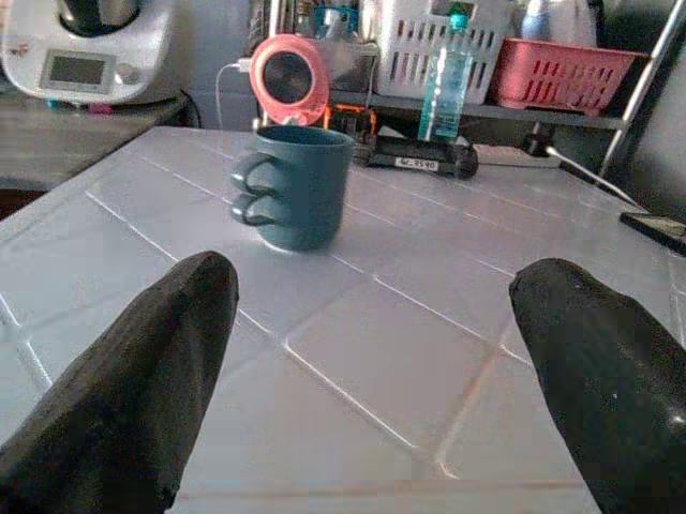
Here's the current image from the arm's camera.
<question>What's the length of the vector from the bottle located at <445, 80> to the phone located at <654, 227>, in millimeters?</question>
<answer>Close to 391 millimeters.</answer>
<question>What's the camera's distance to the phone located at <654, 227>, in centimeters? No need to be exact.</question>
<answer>It's about 50 centimeters away.</answer>
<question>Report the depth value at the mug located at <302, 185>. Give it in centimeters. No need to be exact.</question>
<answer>Its depth is about 32 centimeters.</answer>
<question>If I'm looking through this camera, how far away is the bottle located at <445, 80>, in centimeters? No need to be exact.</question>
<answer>Depth: 72 centimeters.</answer>
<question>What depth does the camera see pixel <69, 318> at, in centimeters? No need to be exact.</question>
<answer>About 26 centimeters from the camera.</answer>
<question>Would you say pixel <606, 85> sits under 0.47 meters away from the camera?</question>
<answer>no</answer>
